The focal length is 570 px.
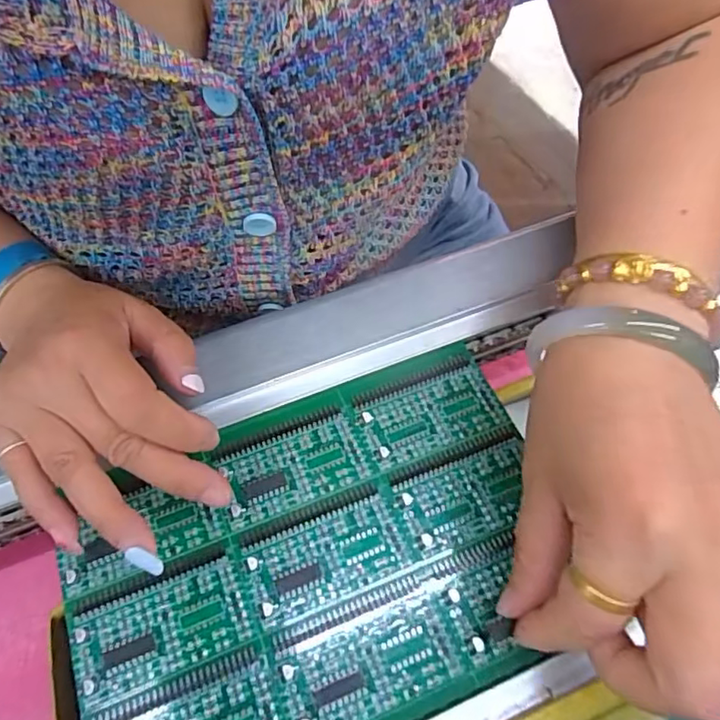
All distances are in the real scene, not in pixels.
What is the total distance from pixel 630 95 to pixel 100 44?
252mm

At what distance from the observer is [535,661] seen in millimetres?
246

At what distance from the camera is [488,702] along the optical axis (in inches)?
9.29

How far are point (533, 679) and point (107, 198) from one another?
0.259m

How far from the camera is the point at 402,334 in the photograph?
29.0 centimetres

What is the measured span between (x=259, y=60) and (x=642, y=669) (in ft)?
0.790

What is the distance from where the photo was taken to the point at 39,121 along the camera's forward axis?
0.198m

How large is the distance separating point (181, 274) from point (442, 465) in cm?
16.8

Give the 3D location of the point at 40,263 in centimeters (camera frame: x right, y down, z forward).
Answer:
(-16.8, -5.1, 26.7)

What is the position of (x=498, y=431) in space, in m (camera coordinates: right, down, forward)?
(0.060, 0.030, 0.285)

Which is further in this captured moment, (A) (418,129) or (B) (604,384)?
(A) (418,129)

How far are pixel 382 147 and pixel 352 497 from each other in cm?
16.3

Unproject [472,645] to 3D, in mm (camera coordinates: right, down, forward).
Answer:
(39, 105, 245)

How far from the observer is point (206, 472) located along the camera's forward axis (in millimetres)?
230

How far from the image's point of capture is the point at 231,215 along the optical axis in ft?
0.888

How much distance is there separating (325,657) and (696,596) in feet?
0.414

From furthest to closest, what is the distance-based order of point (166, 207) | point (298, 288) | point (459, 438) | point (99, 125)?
point (298, 288) > point (459, 438) > point (166, 207) > point (99, 125)

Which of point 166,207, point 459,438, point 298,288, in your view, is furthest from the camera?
point 298,288

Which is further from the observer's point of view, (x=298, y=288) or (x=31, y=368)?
(x=298, y=288)

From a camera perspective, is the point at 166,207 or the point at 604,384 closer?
the point at 604,384

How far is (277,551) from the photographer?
0.248 metres

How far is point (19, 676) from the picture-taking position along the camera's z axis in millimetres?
289

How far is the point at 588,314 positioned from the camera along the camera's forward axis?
241mm
